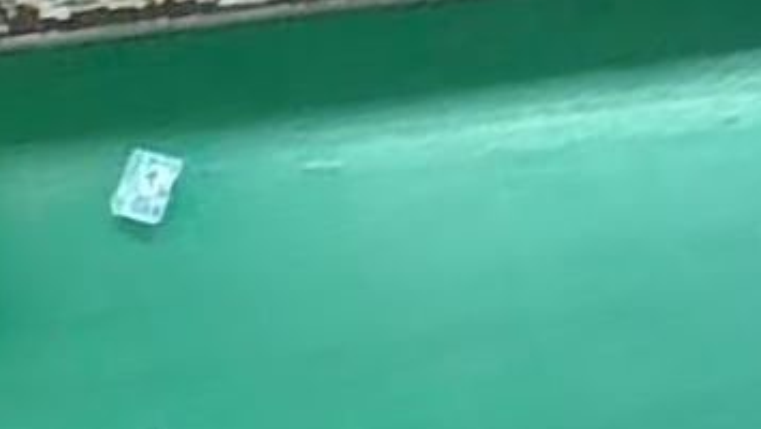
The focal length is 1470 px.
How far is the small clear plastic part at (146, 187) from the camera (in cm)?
43.5
